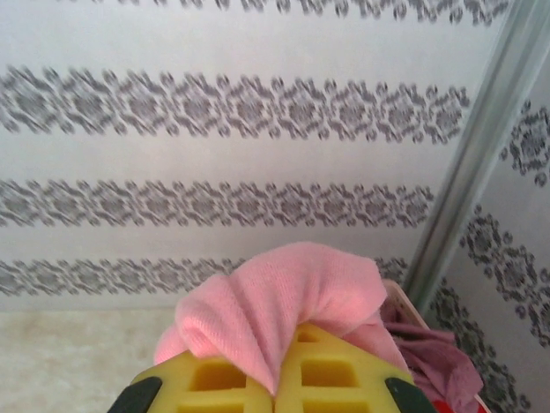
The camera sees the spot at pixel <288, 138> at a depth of 42.0cm.
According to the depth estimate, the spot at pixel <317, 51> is 36.7cm from the camera.
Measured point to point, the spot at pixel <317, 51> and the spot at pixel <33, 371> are 54.9cm apart.
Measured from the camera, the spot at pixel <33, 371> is 46.5cm away.
